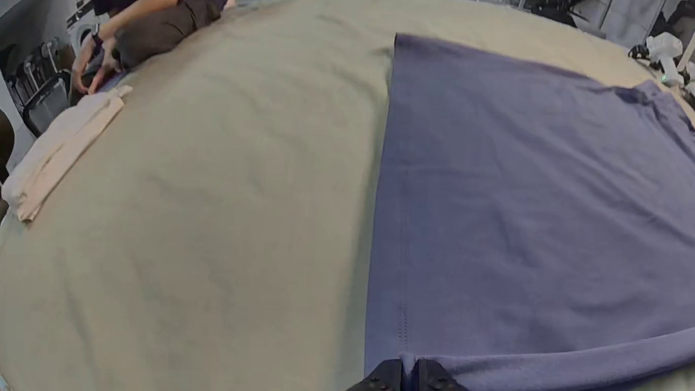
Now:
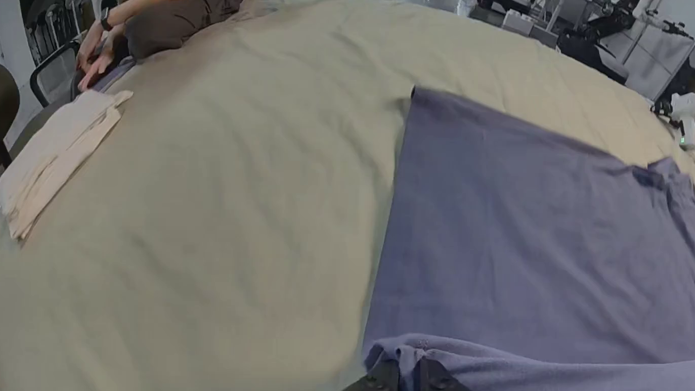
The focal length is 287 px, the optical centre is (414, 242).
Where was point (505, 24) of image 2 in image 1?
[477, 1]
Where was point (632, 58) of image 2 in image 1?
[607, 22]
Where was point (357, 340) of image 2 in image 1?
[370, 210]
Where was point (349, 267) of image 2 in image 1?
[356, 156]
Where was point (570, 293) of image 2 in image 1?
[575, 171]
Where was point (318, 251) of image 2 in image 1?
[325, 149]
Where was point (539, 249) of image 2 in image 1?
[536, 138]
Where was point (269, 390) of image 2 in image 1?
[280, 269]
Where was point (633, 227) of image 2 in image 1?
[625, 130]
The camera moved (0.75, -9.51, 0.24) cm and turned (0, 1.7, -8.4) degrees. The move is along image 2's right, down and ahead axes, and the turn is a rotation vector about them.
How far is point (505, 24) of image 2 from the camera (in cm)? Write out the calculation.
In image 1: (477, 1)
Lens distortion: too large to triangulate
Estimated depth ≈ 245.4 cm
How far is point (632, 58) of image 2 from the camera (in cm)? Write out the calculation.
In image 1: (607, 22)
Lens distortion: too large to triangulate
Estimated depth ≈ 215.2 cm
